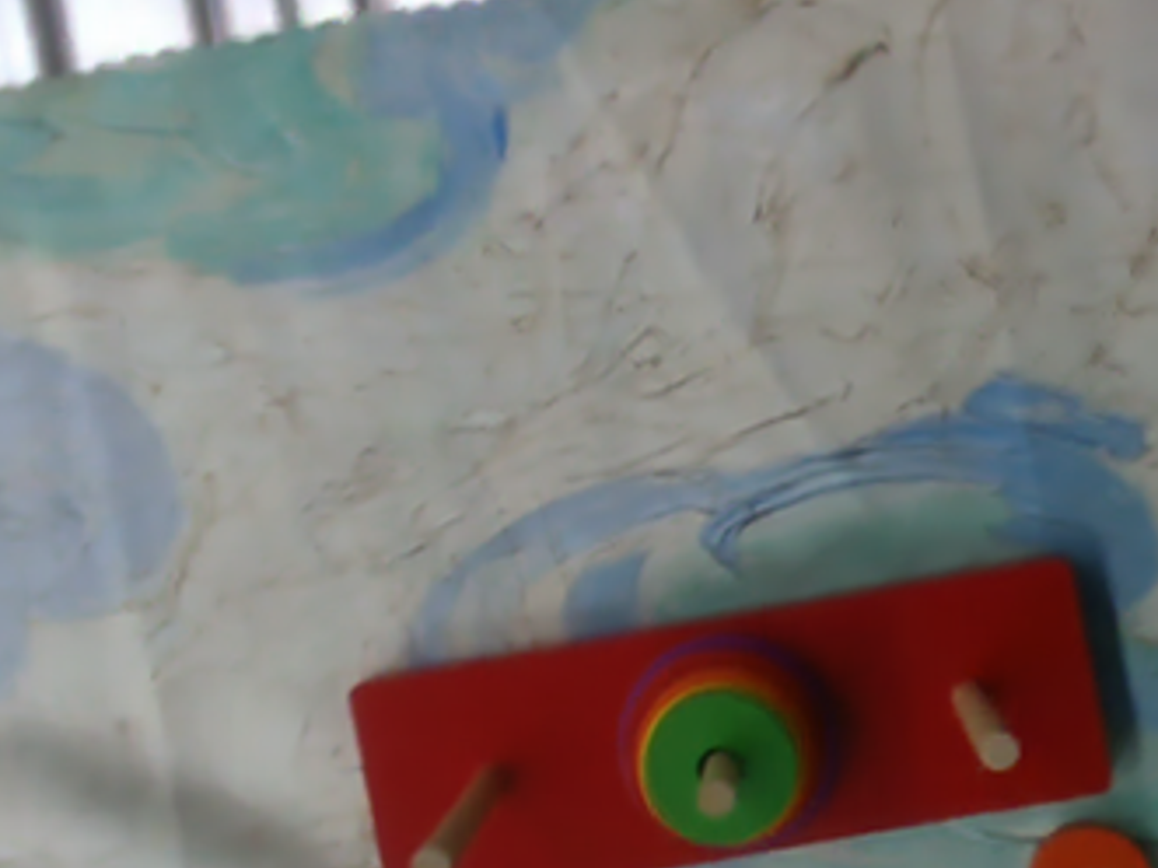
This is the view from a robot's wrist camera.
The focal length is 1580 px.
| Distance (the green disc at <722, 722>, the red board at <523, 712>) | 6 cm |
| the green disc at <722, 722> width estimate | 4 cm |
